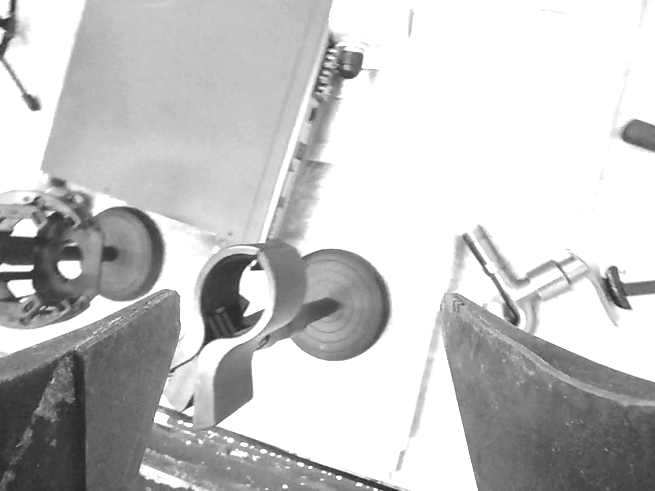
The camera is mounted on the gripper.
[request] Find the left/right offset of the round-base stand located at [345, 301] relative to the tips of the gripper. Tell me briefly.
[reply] Approximately 0.024 m right.
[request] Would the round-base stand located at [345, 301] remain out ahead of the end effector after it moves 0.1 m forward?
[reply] Yes
